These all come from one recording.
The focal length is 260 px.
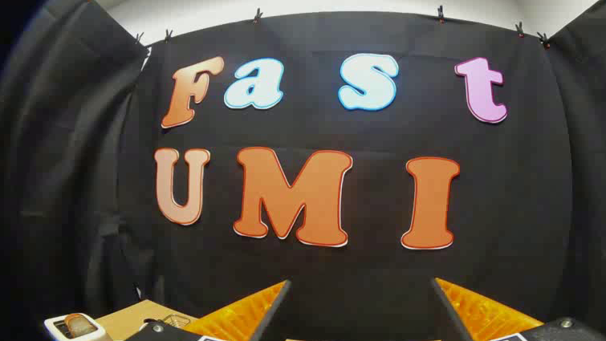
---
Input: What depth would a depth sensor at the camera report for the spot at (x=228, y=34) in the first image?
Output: ~105.7 cm
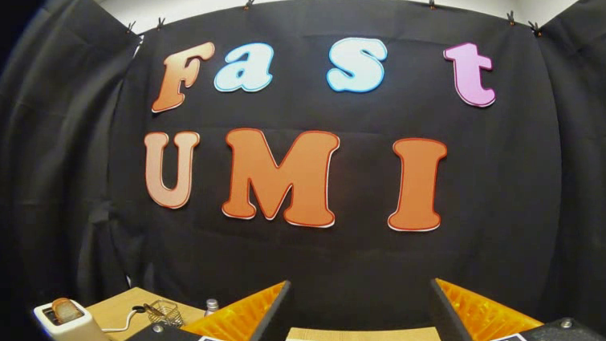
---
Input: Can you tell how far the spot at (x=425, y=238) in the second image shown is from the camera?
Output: ~68.4 cm
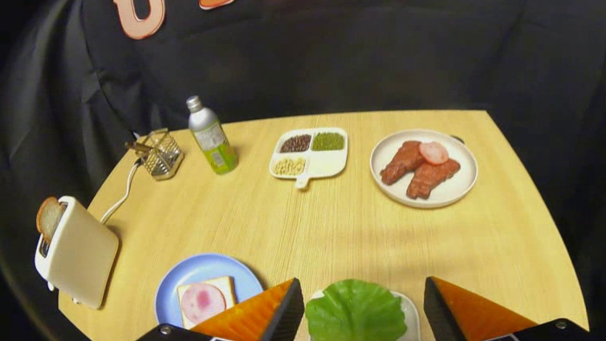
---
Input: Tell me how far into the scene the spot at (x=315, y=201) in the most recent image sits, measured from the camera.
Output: ~46.7 cm
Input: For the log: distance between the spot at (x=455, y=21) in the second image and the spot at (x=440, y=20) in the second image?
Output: ~6.5 cm
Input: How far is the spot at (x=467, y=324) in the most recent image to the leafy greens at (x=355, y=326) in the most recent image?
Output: ~21.3 cm
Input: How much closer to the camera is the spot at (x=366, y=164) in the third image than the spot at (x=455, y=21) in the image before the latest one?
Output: 22.6 cm
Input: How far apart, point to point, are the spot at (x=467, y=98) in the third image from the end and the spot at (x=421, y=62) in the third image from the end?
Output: ~22.0 cm
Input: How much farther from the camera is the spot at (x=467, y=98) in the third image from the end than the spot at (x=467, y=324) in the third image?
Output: 64.6 cm
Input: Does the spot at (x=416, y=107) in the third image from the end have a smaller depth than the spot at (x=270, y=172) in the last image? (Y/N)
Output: N
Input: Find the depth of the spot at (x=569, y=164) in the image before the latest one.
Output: ~54.6 cm
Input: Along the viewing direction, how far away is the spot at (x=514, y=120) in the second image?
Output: ~65.2 cm
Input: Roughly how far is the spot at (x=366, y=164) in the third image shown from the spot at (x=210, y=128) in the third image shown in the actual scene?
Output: ~32.6 cm
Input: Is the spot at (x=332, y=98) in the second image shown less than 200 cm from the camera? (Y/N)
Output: Y
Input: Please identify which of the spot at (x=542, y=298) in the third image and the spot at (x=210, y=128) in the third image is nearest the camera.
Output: The spot at (x=542, y=298) in the third image
